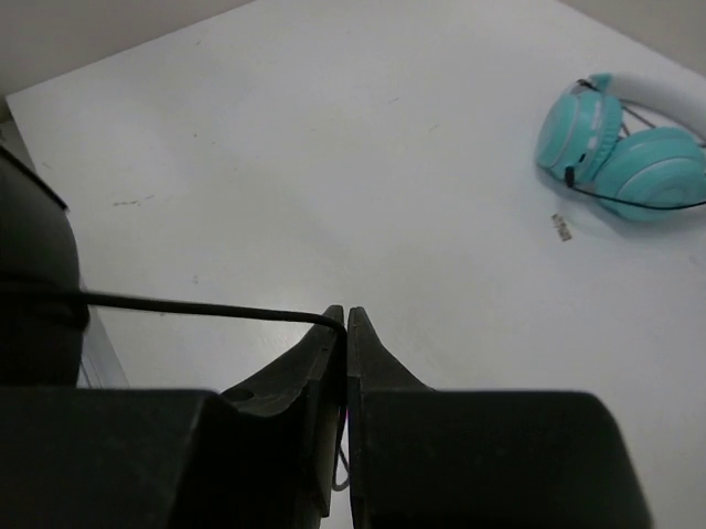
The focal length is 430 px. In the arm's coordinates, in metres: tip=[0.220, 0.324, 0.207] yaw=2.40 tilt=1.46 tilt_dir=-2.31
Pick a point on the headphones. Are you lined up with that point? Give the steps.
Headphones: pixel (645, 175)
Spot straight below the gripper: (369, 437)
Gap right in the picture ≈ 0.230 m
Gap up in the picture ≈ 0.189 m
Picture right, in the arm's axes = (cos(yaw), sin(yaw)) = (cos(2.40), sin(2.40)) = (-0.737, 0.675)
Picture up, in the arm's axes = (-sin(yaw), cos(yaw)) = (-0.675, -0.737)
Move = gap right × picture right + gap up × picture up = 0.230 × (-0.737, 0.675) + 0.189 × (-0.675, -0.737) = (-0.297, 0.016) m
Target = tip + move = (0.220, 0.324) + (-0.297, 0.016) = (-0.077, 0.340) m
Distance to move = √((-0.297)² + 0.016²) = 0.297 m
Lined up (within 0.02 m)? 0.297 ≥ 0.02, so no
